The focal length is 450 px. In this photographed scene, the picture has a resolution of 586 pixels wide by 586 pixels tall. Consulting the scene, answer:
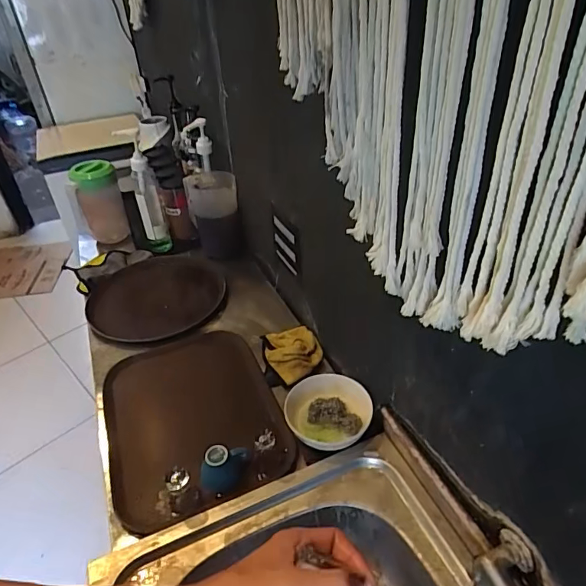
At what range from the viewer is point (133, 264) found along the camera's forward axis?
1230 mm

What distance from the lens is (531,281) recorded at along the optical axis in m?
0.31

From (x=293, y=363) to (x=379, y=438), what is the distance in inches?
9.19

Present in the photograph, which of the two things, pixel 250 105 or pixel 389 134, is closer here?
pixel 389 134

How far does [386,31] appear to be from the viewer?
15.68 inches

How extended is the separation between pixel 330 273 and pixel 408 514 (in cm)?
42.2

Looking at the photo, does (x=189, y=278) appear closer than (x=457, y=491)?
No

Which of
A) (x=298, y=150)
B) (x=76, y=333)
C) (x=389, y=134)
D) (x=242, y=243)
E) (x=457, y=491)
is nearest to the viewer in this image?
(x=389, y=134)

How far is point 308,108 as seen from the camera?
85.2cm

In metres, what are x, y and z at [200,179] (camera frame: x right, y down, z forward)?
(-0.256, -0.313, 1.242)

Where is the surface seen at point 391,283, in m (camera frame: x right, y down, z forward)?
(0.102, -0.010, 0.468)

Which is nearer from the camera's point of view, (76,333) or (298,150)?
(298,150)

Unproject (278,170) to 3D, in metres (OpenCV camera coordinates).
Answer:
(-0.035, -0.305, 1.125)

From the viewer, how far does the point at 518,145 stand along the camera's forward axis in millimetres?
290

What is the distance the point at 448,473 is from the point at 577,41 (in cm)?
54.2

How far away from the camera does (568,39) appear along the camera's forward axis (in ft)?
0.78

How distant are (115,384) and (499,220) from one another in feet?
2.75

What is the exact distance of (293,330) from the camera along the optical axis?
0.99 meters

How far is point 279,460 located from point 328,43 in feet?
2.06

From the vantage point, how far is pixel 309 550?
0.33 m

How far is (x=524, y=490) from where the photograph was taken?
0.49 metres

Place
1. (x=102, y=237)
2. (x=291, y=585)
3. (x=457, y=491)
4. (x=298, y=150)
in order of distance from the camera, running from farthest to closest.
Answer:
(x=102, y=237)
(x=298, y=150)
(x=457, y=491)
(x=291, y=585)

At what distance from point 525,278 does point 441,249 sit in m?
0.09
